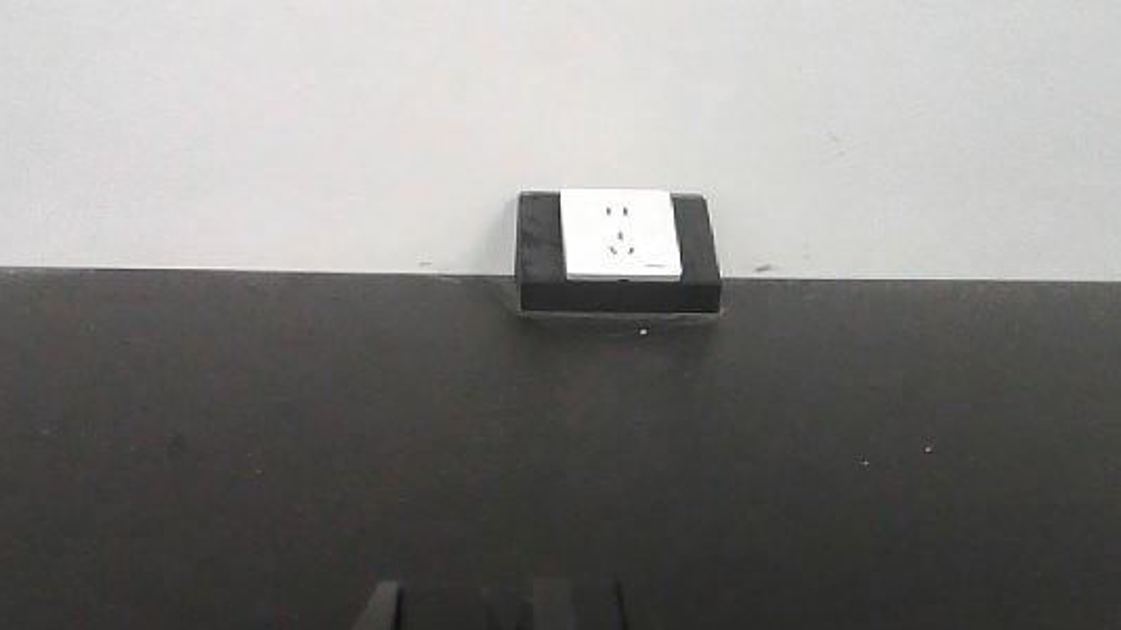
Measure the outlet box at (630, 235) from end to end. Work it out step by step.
Physical size ~ 8.4 cm
Edges: (563, 235), (677, 235)
Size in pixels = 677 - 563 = 114 px
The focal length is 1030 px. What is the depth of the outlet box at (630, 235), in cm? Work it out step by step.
Distance from the camera = focal length * physical size / size in pixels = 1030 * 8.4 / 114 = 75.9 cm
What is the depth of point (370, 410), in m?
0.59
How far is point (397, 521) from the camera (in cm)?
47.7
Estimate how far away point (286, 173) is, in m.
0.79
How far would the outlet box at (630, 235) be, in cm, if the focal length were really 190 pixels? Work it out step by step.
Distance from the camera = focal length * physical size / size in pixels = 190 * 8.4 / 114 = 14.0 cm
